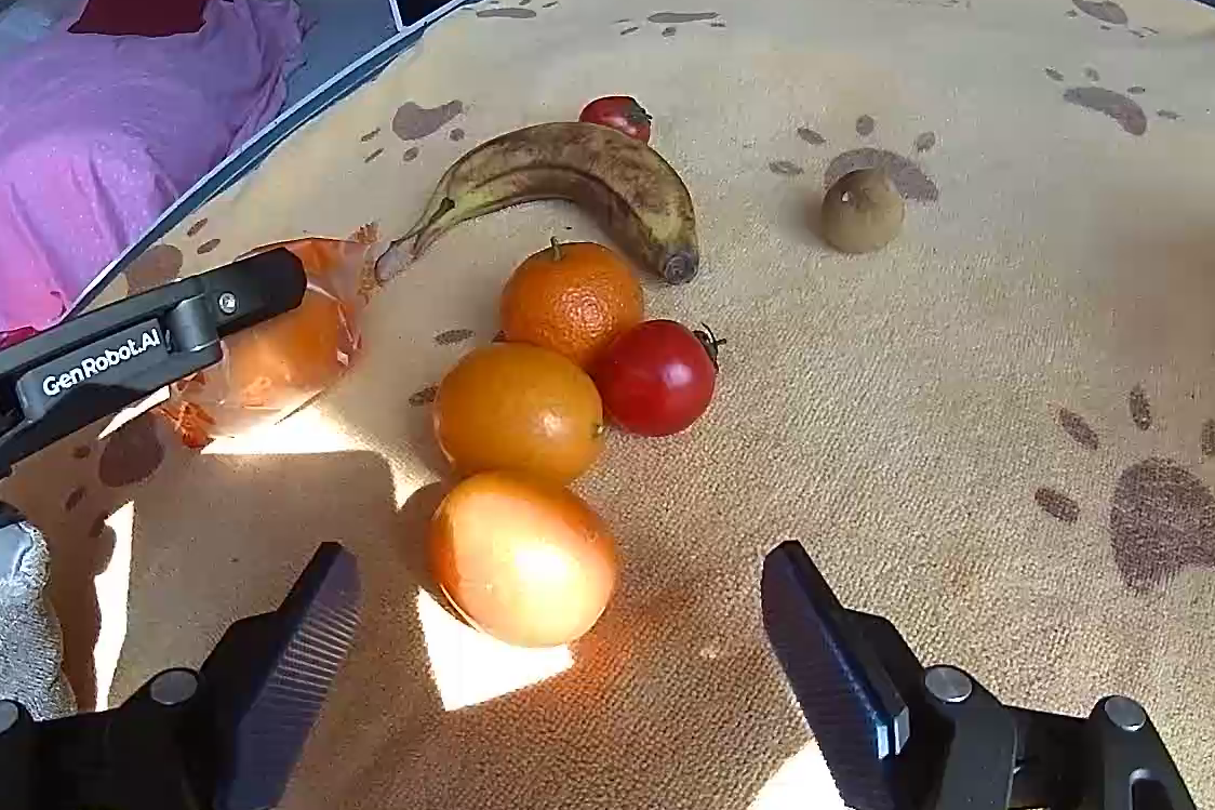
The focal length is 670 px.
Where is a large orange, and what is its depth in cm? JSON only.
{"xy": [517, 407], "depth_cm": 15.5}
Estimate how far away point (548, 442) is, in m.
0.153
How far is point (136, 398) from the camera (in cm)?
10.8
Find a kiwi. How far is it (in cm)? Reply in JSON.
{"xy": [865, 207], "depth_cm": 18.4}
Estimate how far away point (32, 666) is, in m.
0.112
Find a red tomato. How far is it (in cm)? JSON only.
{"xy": [655, 377], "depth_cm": 16.1}
